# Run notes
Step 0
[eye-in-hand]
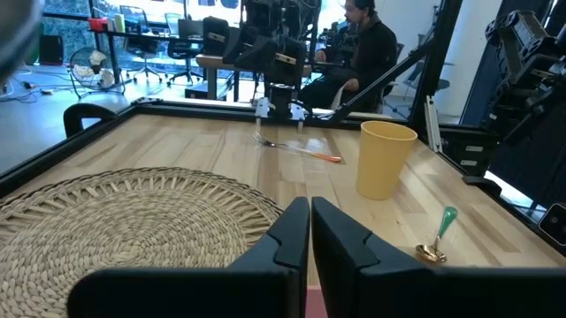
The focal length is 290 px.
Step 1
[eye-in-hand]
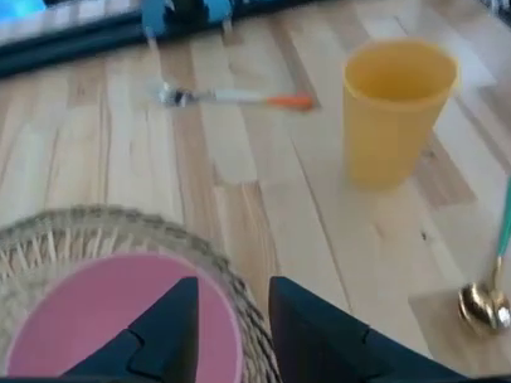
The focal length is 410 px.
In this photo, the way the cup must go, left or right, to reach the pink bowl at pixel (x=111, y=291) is left.
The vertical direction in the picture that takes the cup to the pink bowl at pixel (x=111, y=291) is down.
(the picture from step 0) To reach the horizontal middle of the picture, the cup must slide left.
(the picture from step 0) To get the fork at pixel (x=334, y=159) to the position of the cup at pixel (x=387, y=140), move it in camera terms 2 inches to the right, 1 inch up and 7 inches back.
